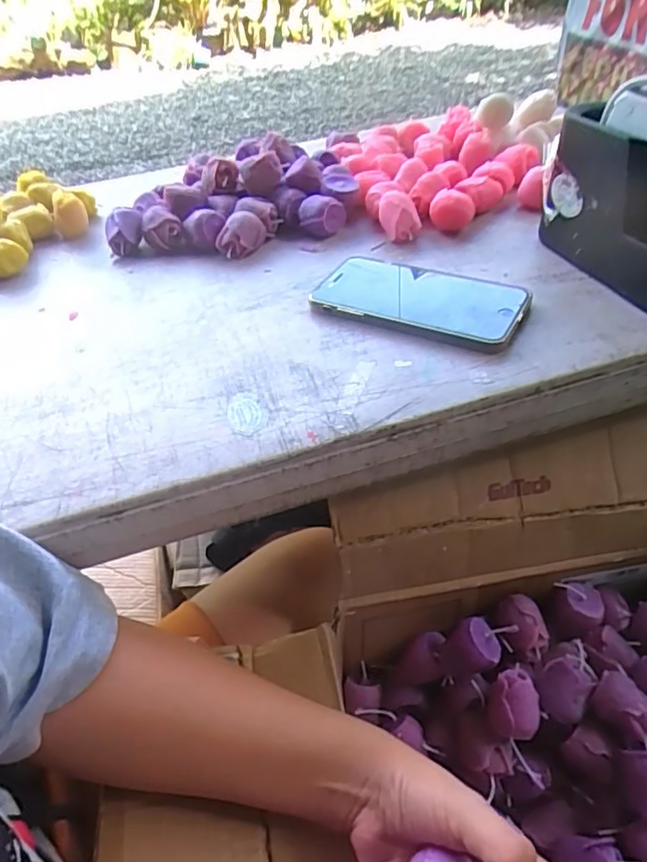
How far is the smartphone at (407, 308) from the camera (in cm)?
44.4
